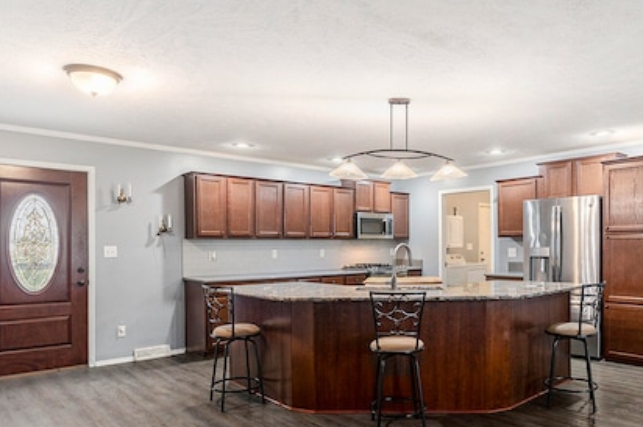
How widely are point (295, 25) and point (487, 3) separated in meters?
1.01

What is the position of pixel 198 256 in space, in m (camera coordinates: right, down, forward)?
(-1.47, 0.54, 6.58)

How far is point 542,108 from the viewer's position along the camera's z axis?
428cm

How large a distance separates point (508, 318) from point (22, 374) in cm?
468

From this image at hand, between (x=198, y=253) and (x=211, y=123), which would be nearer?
(x=211, y=123)

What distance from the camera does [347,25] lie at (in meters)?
2.82

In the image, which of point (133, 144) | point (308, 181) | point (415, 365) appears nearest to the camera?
point (415, 365)

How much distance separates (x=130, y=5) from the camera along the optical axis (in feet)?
8.92

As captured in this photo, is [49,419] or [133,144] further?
[133,144]

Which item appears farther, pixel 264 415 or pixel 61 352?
pixel 61 352

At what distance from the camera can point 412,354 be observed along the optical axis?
11.4 feet

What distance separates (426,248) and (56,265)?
16.6ft

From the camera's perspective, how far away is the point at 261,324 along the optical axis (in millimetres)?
4310

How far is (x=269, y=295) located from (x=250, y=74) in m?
1.61

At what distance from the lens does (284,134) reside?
5.60 m

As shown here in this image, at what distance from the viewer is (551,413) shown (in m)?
3.60

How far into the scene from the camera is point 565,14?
8.32 ft

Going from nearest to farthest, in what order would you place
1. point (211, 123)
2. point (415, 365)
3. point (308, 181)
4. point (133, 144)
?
point (415, 365) < point (211, 123) < point (133, 144) < point (308, 181)

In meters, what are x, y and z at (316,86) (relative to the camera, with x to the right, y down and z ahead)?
(-0.02, -0.94, 3.90)

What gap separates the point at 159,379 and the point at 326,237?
10.3 ft

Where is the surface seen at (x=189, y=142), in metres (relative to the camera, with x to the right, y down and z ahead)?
(-1.46, -0.80, 6.17)

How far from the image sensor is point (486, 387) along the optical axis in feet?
12.0

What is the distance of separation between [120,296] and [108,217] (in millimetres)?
880
